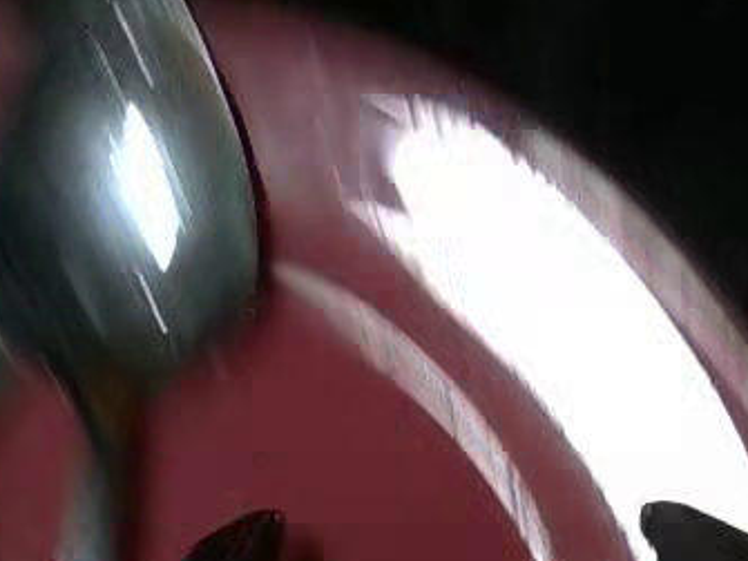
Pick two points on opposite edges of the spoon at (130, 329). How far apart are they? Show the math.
Physical span ≈ 3.1 cm
Opposite edges: (12, 338), (230, 322)
Span in the image = sqrt((230 - 12)^2 + (338 - 322)^2) = 219 px
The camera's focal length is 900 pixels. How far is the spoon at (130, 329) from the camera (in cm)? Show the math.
Distance from the camera = focal length * physical span / span in the image = 900 * 3.1 / 219 = 12.7 cm
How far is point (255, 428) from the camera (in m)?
0.124
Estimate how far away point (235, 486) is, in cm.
12.2
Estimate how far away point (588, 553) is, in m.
0.115
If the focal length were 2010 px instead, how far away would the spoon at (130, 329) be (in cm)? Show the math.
Distance from the camera = focal length * physical span / span in the image = 2010 * 3.1 / 219 = 28.5 cm
